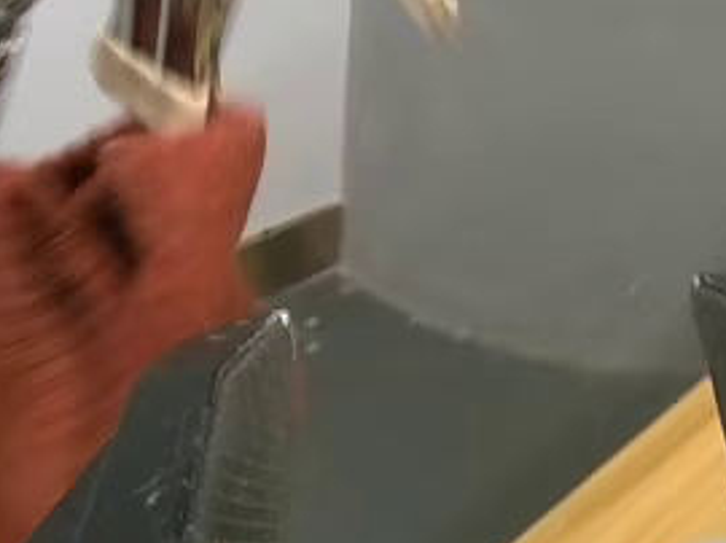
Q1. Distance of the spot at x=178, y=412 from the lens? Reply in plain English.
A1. Along the camera's viewing axis, the spot at x=178, y=412 is 7.9 centimetres out.

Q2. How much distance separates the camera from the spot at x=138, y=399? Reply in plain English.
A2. The camera's distance to the spot at x=138, y=399 comes out to 8.2 centimetres.

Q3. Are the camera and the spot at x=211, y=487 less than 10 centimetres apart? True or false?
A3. True.

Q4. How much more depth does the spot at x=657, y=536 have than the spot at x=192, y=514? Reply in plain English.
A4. The range offset of the spot at x=657, y=536 beyond the spot at x=192, y=514 is 25.8 centimetres.

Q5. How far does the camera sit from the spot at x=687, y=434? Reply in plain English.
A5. The depth of the spot at x=687, y=434 is 36.1 centimetres.

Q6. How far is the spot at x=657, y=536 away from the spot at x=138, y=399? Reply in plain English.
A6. A straight line from the spot at x=657, y=536 to the spot at x=138, y=399 would be 27.9 centimetres long.

